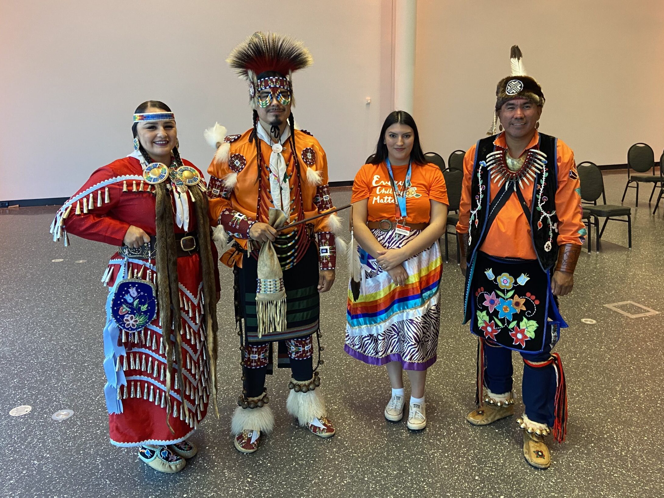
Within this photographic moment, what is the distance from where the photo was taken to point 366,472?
1.93 metres

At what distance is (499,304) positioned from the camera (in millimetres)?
1955

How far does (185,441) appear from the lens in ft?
6.82

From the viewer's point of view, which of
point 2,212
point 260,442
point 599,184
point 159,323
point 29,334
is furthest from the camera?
point 2,212

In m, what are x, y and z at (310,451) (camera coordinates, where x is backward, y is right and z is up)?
(-2.07, -0.09, -0.84)

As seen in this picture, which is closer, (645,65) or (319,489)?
(319,489)

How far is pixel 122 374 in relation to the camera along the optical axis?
71.8 inches

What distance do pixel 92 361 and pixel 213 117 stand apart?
6150 millimetres

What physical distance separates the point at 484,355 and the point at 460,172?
3.14 m

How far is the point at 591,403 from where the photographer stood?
2.35 metres

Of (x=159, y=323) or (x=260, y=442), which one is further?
(x=260, y=442)

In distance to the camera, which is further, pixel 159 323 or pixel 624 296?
pixel 624 296

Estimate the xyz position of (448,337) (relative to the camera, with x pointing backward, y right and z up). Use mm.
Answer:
(-3155, 737, -558)

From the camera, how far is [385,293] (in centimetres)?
211

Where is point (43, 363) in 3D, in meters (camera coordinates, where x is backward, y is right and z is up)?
(-2.84, -1.62, -0.64)

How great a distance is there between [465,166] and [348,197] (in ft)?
20.7

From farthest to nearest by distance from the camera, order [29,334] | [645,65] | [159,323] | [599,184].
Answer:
[645,65] → [599,184] → [29,334] → [159,323]

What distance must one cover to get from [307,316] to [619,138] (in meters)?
11.7

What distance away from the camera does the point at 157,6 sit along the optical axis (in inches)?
302

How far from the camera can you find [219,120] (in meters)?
8.43

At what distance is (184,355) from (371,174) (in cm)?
103

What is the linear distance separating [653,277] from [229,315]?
11.5 ft

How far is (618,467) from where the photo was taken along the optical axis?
6.25 ft
